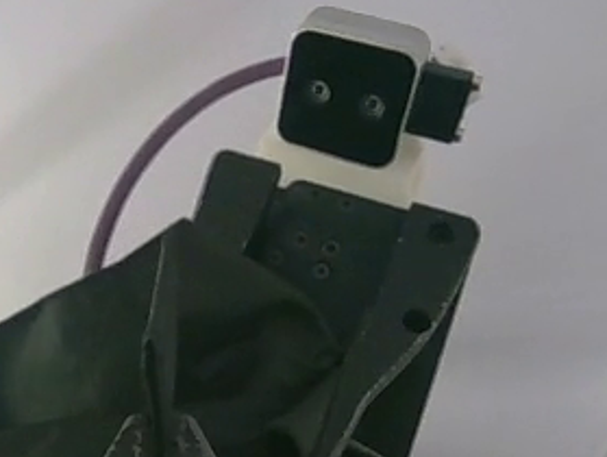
Relative to the camera, is the surface at 492,436 farther off than the surface at 544,16? (yes/no) yes
Tell me if the surface at 436,168 is beyond 40 centimeters from the camera. (yes/no) yes
camera to the surface at 205,75 distance pls
Use a full sentence. The z-distance from the camera to the surface at 205,75 is 71.9 centimeters.
How far is the surface at 138,75 away from the surface at 205,75? Use a full sentence. Going straight from the surface at 138,75 to the surface at 205,75 covers 5.7 centimeters.
What depth would a depth sensor at the camera report for the surface at 138,75? Use a full sentence. The z-distance from the camera to the surface at 138,75 is 72.1 centimeters.
